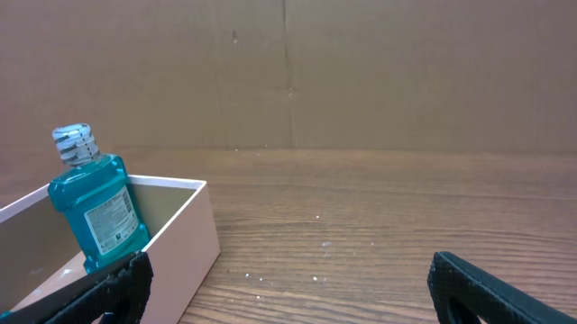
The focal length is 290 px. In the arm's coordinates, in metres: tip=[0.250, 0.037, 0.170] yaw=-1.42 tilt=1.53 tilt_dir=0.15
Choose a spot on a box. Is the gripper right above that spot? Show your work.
Box: at (41, 255)
Spot straight below the gripper: below the image
Offset right in the image ~ -0.287 m
Offset up in the image ~ 0.174 m
Image right, in the arm's axes = (cos(yaw), sin(yaw)) = (cos(-1.42), sin(-1.42)) = (0.150, -0.989)
Image up, in the arm's axes = (-sin(yaw), cos(yaw)) = (0.989, 0.150)
Move = offset right * image right + offset up * image up = -0.287 * (0.150, -0.989) + 0.174 * (0.989, 0.150) = (0.129, 0.310) m
Target = tip + move = (0.250, 0.037) + (0.129, 0.310) = (0.379, 0.347) m
Length of the move = sqrt(0.129**2 + 0.310**2) = 0.336 m
Lined up (within 0.02 m)? 0.336 >= 0.02, so no
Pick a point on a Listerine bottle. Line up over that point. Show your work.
Listerine bottle: at (88, 193)
Spot straight below the gripper: below the image
Offset right in the image ~ -0.200 m
Offset up in the image ~ 0.172 m
Image right, in the arm's axes = (cos(yaw), sin(yaw)) = (cos(-1.42), sin(-1.42)) = (0.150, -0.989)
Image up, in the arm's axes = (-sin(yaw), cos(yaw)) = (0.989, 0.150)
Move = offset right * image right + offset up * image up = -0.200 * (0.150, -0.989) + 0.172 * (0.989, 0.150) = (0.140, 0.224) m
Target = tip + move = (0.250, 0.037) + (0.140, 0.224) = (0.390, 0.261) m
Length of the move = sqrt(0.140**2 + 0.224**2) = 0.264 m
Lined up already (within 0.02 m)? 0.264 >= 0.02, so no
